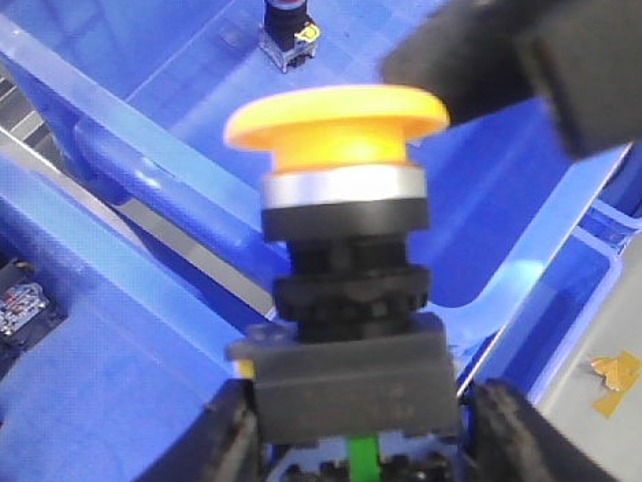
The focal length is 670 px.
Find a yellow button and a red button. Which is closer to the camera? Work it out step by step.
Yellow button: pixel (341, 234), depth ≈ 11.2 cm
Red button: pixel (285, 8), depth ≈ 49.9 cm
Depths: 11.2 < 49.9
Closer: yellow button
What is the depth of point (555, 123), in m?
0.131
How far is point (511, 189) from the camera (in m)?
0.490
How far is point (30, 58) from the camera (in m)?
0.334
